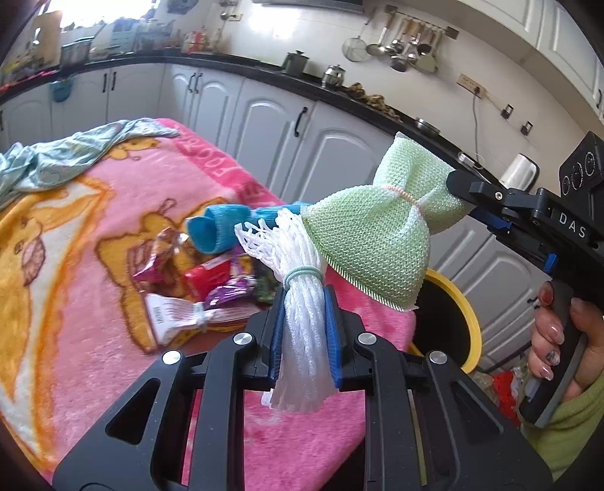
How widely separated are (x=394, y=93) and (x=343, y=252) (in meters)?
1.314

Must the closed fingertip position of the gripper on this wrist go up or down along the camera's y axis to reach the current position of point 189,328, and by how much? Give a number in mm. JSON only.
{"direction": "down", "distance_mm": 39}

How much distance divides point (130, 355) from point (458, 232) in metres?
0.891

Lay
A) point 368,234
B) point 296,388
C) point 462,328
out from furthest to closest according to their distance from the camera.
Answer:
point 462,328 > point 368,234 > point 296,388

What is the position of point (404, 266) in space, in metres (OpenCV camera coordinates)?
(0.056, 0.014, 0.118)

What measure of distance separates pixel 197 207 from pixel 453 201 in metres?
0.317

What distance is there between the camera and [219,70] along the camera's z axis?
0.895 metres

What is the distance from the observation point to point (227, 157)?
44.4 centimetres

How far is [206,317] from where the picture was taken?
0.587 feet

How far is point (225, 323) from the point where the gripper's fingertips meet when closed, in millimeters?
96

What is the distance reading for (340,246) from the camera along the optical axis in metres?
0.126

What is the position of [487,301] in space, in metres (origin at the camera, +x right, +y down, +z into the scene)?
(0.753, 0.251, 0.693)

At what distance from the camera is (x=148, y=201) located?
0.287 metres

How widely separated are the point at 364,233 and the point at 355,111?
72.6 cm

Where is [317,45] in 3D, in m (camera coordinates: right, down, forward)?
(0.097, -1.227, 1.089)

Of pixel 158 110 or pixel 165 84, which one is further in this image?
pixel 158 110

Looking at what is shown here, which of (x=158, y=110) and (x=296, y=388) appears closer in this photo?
(x=296, y=388)

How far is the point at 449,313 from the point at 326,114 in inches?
29.88

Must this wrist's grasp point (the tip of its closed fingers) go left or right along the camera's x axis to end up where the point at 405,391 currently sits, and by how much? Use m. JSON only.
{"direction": "right", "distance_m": 0.029}

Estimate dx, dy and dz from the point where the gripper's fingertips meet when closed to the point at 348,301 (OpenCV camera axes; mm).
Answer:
(59, 42, 151)

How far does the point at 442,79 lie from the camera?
0.845 meters

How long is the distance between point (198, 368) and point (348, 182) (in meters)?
0.843

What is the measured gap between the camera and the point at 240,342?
0.072 meters

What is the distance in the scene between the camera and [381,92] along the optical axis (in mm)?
1065

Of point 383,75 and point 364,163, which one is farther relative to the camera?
point 383,75

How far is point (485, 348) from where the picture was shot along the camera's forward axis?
2.493 ft

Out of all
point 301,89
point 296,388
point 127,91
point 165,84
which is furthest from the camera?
point 165,84
